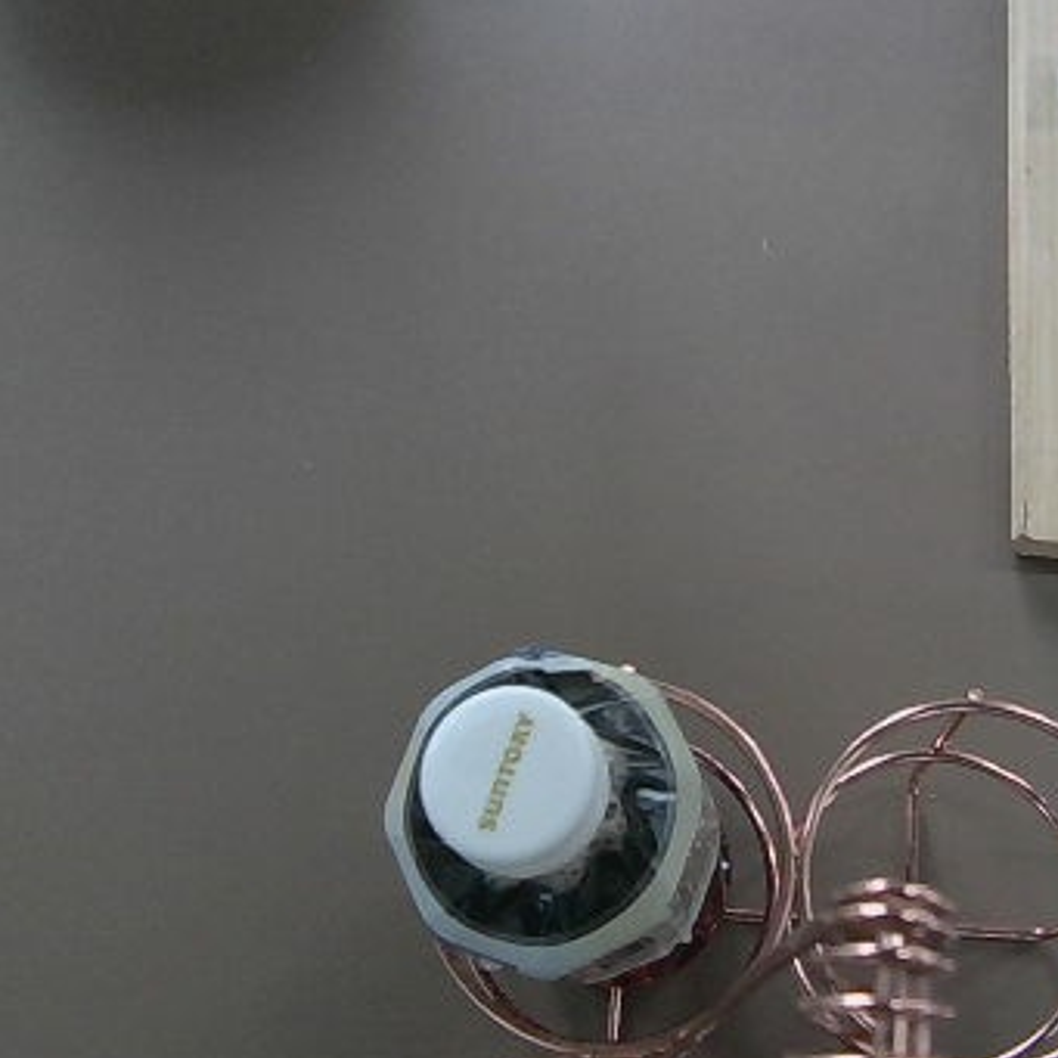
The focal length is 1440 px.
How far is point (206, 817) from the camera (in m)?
0.442
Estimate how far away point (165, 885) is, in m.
0.435
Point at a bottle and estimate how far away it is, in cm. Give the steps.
Position in the image: (547, 805)
Edges: (411, 889), (692, 764)
Apparent span = sqrt((692 - 411)^2 + (889 - 764)^2) = 308 px
Actual span ≈ 6.4 cm
Depth = focal length * actual span / apparent span = 1440 * 6.4 / 308 = 29.9 cm
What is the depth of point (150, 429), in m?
0.482
